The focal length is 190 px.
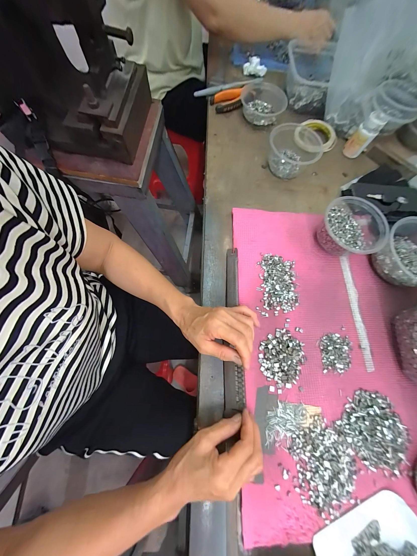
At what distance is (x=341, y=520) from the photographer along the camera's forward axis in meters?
0.265

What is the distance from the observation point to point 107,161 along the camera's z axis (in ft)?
1.525

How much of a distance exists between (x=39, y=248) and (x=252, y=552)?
474mm

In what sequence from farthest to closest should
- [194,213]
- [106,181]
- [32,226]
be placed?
[194,213] > [106,181] > [32,226]

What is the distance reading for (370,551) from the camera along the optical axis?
0.827 ft

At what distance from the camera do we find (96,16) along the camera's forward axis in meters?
0.321

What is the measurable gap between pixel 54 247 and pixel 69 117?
0.350m

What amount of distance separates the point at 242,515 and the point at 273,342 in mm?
237

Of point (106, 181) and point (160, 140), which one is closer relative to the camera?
point (106, 181)

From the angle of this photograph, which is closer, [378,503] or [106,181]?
[378,503]

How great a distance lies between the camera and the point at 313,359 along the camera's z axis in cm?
32.6

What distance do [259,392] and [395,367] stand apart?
9.70 inches

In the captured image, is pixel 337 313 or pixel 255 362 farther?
pixel 337 313

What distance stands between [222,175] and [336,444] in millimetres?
532

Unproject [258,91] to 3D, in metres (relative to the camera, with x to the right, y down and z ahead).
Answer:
(0.124, -0.466, 0.472)

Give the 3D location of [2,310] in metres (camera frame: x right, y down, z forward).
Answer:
(-0.190, 0.030, 0.174)

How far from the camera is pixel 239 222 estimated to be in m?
0.386

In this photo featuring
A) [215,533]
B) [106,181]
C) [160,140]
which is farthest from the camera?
[160,140]

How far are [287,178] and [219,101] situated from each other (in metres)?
0.276

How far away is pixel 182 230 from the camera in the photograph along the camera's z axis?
3.637 feet

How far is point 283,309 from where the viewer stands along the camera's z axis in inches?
13.65

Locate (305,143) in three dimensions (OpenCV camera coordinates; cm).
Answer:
(23.8, -32.9, 46.4)

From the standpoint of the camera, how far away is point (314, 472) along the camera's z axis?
275 millimetres
